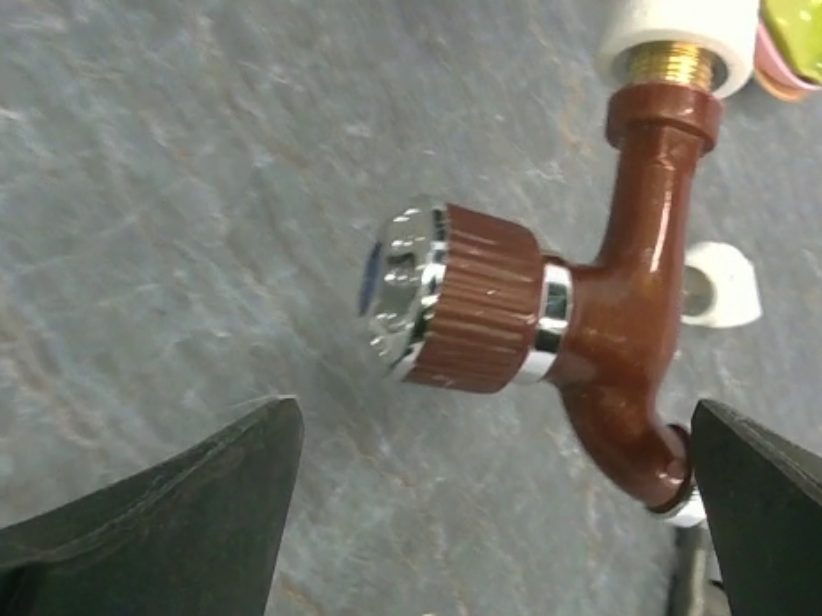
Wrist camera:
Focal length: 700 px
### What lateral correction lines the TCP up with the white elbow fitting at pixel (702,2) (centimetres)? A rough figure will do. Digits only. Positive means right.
+5

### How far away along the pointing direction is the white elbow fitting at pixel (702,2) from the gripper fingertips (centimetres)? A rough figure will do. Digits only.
7

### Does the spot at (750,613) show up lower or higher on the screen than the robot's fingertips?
lower

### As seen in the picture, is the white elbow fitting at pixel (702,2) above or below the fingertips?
above

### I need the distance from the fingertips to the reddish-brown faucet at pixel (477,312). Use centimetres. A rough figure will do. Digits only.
3

